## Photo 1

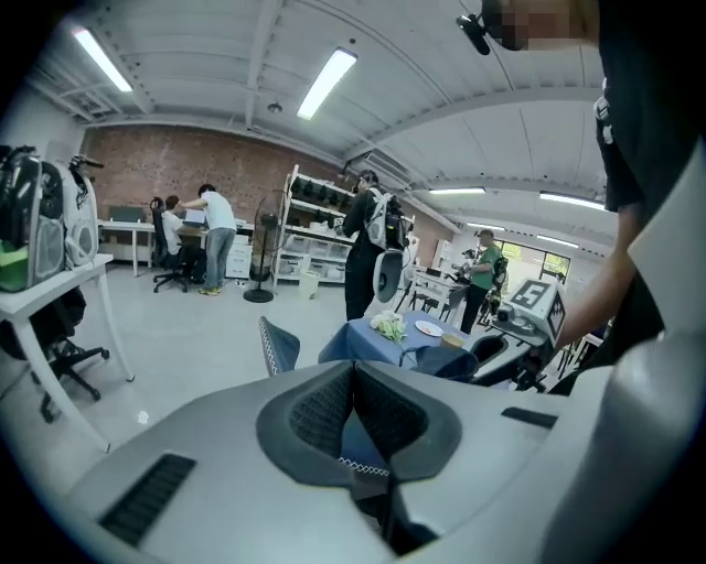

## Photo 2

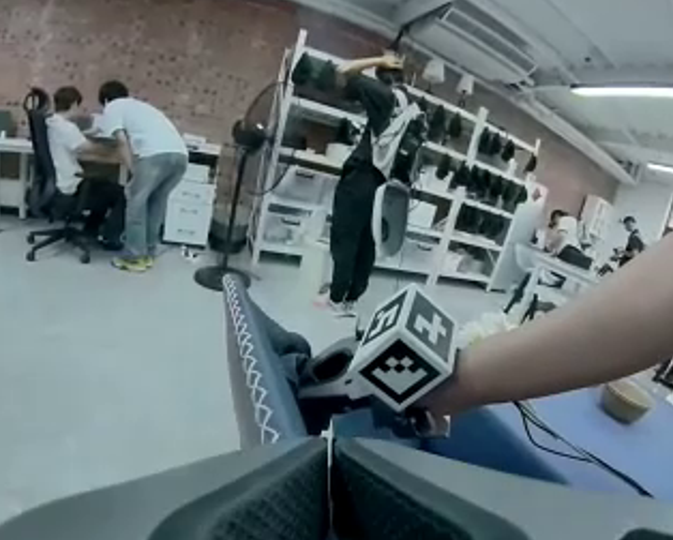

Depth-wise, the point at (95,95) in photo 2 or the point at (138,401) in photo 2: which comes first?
the point at (138,401) in photo 2

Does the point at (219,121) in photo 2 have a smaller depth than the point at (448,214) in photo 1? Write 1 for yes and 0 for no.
1

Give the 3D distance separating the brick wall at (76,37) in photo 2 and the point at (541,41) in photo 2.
4.65 metres

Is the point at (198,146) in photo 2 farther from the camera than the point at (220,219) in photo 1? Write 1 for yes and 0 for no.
1

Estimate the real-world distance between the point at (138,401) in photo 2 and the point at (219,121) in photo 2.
2.78 metres

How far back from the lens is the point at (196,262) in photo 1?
1.89 metres

